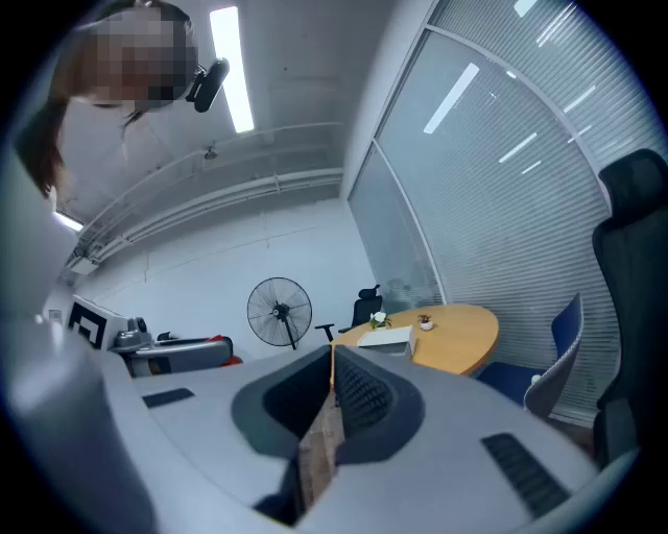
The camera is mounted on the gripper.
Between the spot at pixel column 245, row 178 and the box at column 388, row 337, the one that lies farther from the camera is the spot at pixel column 245, row 178.
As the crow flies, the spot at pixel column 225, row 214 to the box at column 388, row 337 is 297 cm.
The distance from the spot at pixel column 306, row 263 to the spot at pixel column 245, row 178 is 178 cm.
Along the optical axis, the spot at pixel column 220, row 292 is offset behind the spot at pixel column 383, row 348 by 137 cm.
